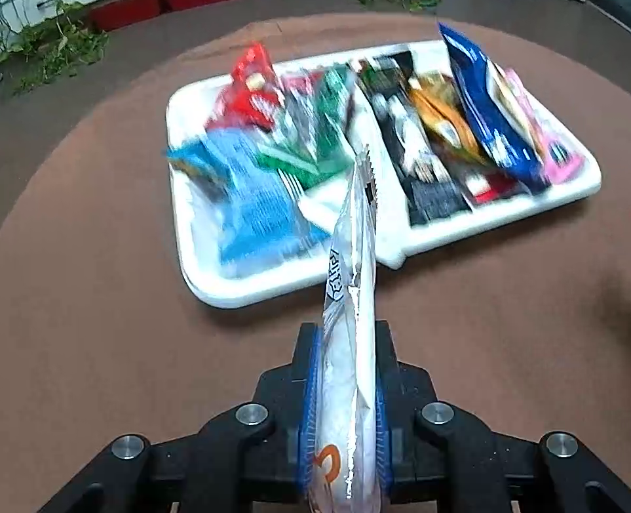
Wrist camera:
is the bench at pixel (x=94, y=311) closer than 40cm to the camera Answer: yes
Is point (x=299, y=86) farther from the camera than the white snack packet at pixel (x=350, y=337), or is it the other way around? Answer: Point (x=299, y=86) is the more distant one.
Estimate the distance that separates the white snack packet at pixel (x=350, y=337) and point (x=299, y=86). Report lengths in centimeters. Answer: About 20.0cm apart.
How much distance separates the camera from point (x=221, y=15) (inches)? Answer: Maybe 63.3in.
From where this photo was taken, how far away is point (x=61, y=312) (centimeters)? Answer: Roughly 21.6cm from the viewpoint.
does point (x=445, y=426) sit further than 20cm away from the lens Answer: no
